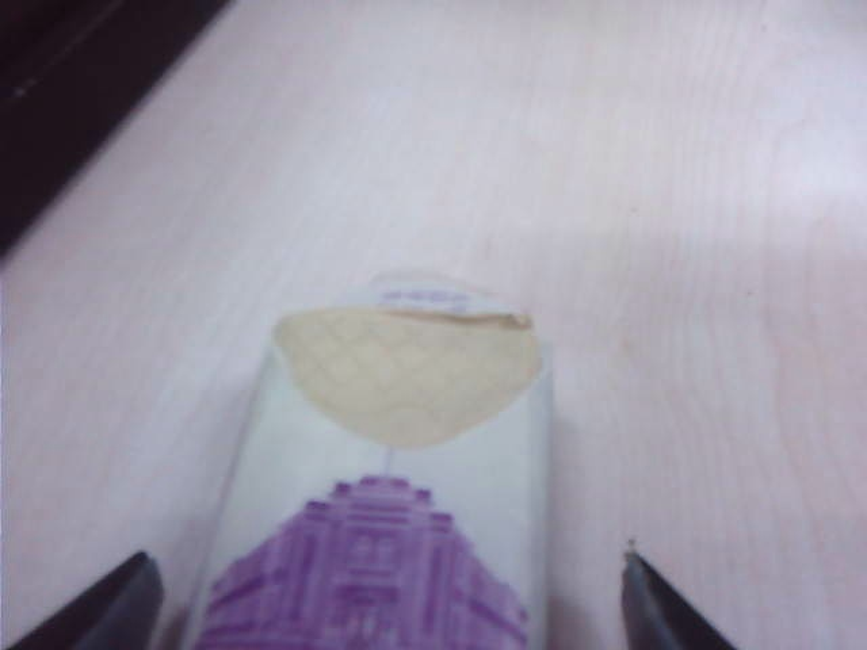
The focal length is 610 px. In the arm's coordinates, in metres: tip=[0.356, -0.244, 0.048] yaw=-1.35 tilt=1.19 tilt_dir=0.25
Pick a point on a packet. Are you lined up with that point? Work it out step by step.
Packet: at (385, 513)
Going straight down, the gripper lands at: (384, 572)
Error right in the picture ≈ 0.001 m
Error up in the picture ≈ 0.005 m
Picture right, in the arm's axes = (cos(yaw), sin(yaw)) = (cos(-1.35), sin(-1.35)) = (0.219, -0.976)
Picture up, in the arm's axes = (-sin(yaw), cos(yaw)) = (0.976, 0.219)
Move = error right × picture right + error up × picture up = 0.001 × (0.219, -0.976) + 0.005 × (0.976, 0.219) = (0.005, 0.000) m
Goal = tip + move = (0.356, -0.244) + (0.005, 0.000) = (0.361, -0.244) m
Length of the move = √(0.005² + 0.000²) = 0.005 m
Lined up (within 0.02 m)? 0.005 < 0.02, so yes
